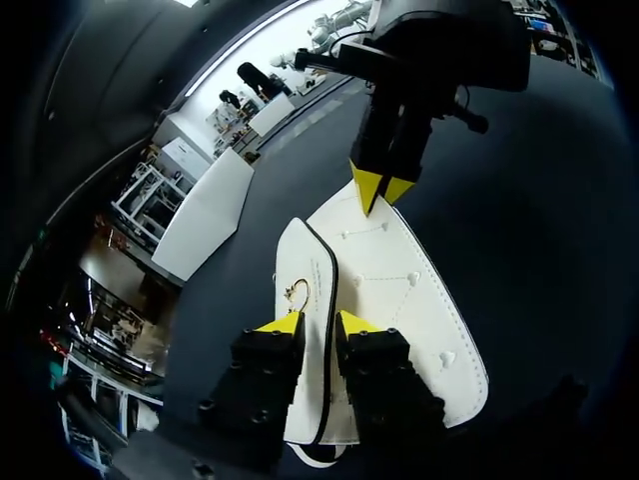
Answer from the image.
Identify the one closer to the camera: pixel x=289, y=210 or pixel x=487, y=296.

Pixel x=487, y=296

Distance of pixel x=304, y=141 from the lens? No need to be exact.

24in

Is pixel x=162, y=276 farther from the camera than pixel x=259, y=126, or is it the other way around?

Pixel x=162, y=276

What's the z-distance of pixel x=291, y=114 from the camera? No need to be exact.

48in

From the camera, how far is pixel x=445, y=202? No need to be exact.

7in

